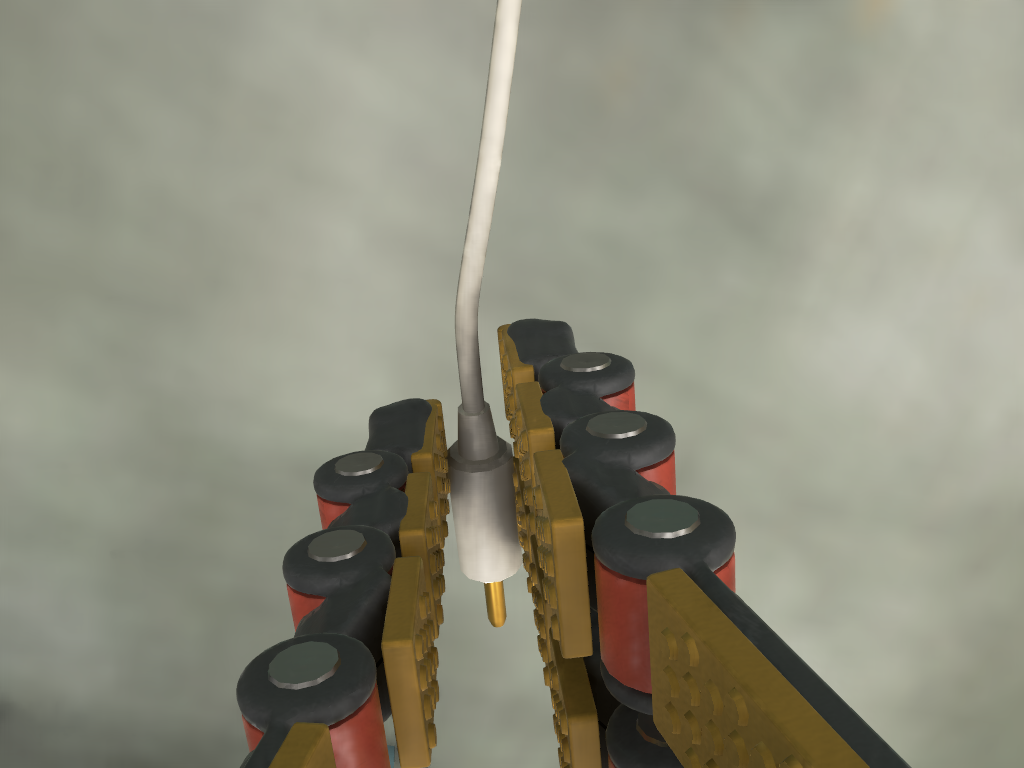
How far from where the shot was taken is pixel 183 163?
107.1 cm

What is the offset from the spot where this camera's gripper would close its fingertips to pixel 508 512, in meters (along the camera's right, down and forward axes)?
(0.005, 0.008, 0.018)

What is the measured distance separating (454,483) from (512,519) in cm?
1.4

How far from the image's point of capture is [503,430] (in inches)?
49.74

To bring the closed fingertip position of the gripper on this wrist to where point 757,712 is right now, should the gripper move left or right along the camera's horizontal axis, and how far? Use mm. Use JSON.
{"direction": "right", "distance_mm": 25}

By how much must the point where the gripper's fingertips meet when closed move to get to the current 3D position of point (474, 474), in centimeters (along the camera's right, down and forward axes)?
(-0.1, 0.0, 1.1)

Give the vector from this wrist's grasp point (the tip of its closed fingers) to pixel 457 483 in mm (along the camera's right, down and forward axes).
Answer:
(-5, 2, 14)

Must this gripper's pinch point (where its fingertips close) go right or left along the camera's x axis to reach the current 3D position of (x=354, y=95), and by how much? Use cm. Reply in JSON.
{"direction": "left", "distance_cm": 16.4}

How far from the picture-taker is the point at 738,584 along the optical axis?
1.417m

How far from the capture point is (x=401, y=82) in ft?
3.440

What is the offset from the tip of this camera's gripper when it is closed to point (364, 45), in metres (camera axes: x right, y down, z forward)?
(-0.150, -0.373, 0.860)

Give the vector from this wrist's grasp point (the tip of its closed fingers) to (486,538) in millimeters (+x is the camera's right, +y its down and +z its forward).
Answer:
(1, 13, 18)

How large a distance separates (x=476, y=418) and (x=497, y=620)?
50mm

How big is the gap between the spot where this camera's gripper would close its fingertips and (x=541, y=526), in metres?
0.056

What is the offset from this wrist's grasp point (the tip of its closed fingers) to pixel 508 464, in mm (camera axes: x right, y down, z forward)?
(5, -2, 14)

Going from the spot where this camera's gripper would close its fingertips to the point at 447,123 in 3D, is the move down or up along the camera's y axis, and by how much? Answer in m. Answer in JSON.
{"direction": "up", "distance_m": 0.303}

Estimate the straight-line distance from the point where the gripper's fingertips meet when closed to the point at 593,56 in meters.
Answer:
0.962

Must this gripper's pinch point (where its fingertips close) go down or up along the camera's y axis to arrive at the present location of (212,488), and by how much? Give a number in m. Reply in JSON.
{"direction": "down", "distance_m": 0.119}

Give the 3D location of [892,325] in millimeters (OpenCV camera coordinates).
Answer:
(482, -74, 1235)
